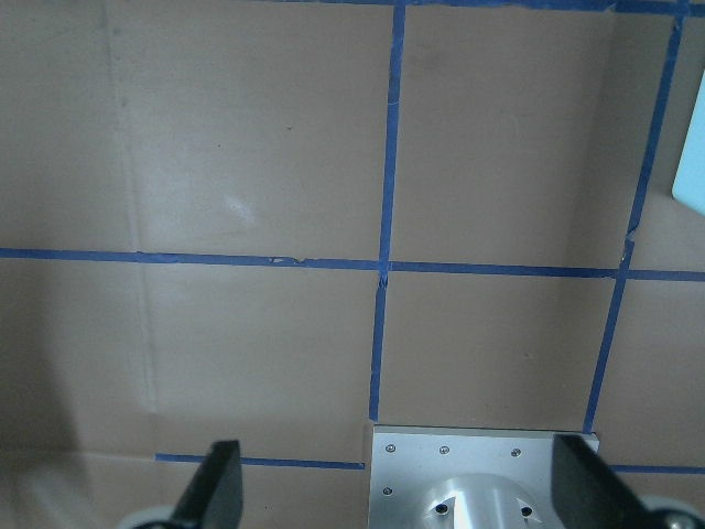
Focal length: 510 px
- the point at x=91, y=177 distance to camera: 0.483 meters
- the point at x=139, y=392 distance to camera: 0.563 meters
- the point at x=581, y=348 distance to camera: 0.533 meters
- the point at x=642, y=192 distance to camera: 0.475 meters
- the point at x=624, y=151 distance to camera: 0.463 meters
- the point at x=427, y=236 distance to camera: 0.494 meters
